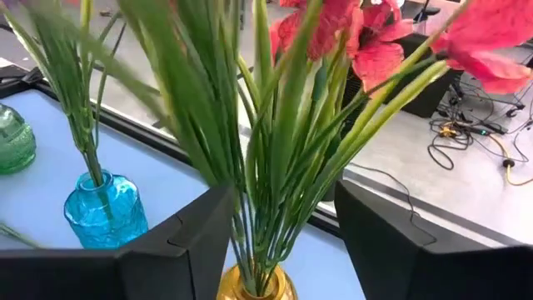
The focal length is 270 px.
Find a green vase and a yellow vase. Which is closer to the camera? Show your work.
Green vase: at (17, 137), depth ≈ 34.4 cm
Yellow vase: at (284, 284), depth ≈ 16.7 cm
Comparison: 16.7 < 34.4
Closer: yellow vase
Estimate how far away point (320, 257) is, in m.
0.319
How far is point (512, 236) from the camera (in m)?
1.437
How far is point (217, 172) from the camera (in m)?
0.119
